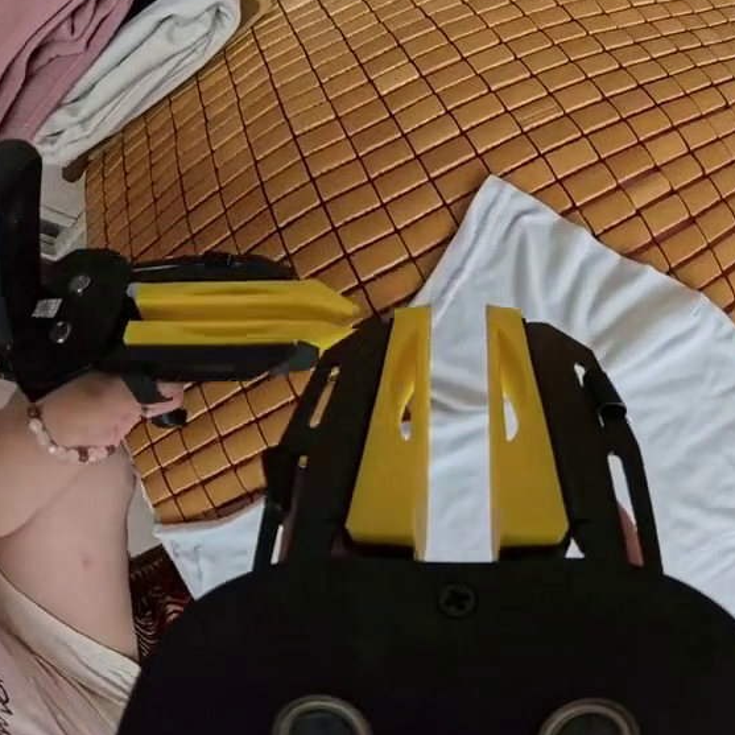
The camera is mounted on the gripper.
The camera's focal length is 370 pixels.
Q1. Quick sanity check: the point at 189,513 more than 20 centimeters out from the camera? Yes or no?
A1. Yes

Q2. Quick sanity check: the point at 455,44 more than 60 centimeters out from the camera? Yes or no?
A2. No

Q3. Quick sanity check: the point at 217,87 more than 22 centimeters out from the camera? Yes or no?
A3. Yes

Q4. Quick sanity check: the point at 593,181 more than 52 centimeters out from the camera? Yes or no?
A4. No

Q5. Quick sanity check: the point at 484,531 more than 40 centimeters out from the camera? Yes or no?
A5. No

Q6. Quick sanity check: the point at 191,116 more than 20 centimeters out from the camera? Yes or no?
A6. Yes

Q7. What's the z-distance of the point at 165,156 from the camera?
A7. 34.0 centimeters

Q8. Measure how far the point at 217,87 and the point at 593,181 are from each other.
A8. 39.6 centimeters

